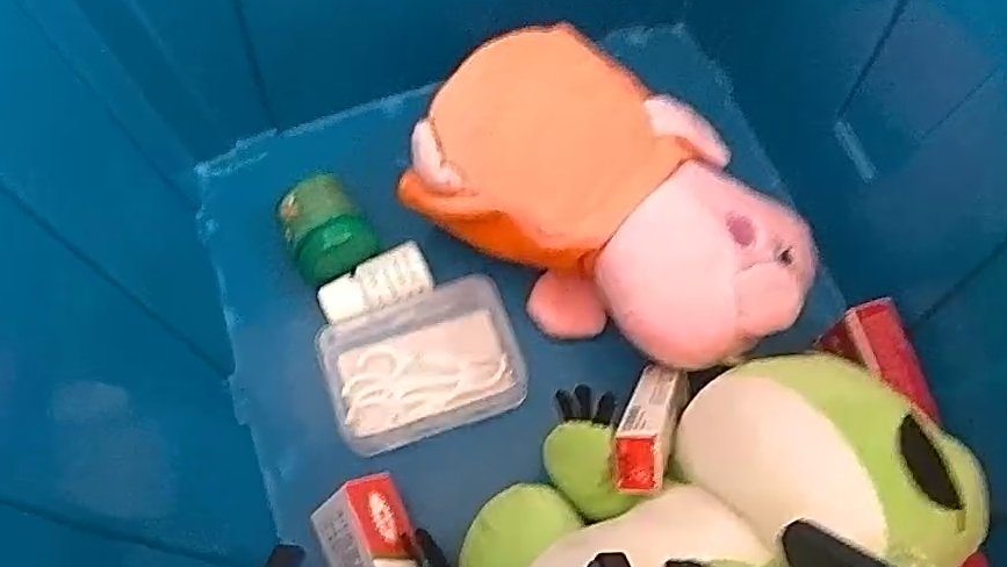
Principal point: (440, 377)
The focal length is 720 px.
**Locate the small white bottle in 3D relative to the camera. Output x, y, z in mm, where the axes are x right, y down, z forward.**
[-27, -41, 303]

**What is the 3D position of the green frog plush relative to the camera, given as x, y, z in mm with axes x right, y down, z forward?**
[99, 45, 222]

**position of the green jar wrt camera, x right, y down, z forward, units mm?**
[-50, -68, 303]

